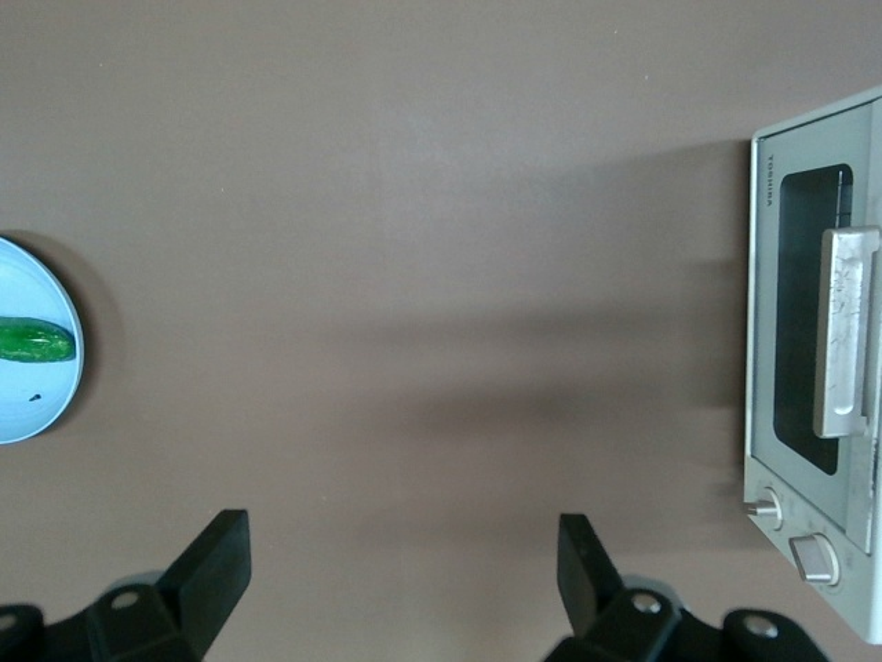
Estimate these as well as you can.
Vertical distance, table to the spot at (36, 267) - 2cm
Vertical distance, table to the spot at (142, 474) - 0cm
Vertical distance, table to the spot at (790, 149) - 9cm
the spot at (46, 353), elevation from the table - 2cm
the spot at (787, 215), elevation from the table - 8cm
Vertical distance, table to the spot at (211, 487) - 0cm
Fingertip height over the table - 39cm
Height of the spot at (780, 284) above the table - 7cm
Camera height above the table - 53cm
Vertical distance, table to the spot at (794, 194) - 9cm
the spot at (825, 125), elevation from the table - 13cm
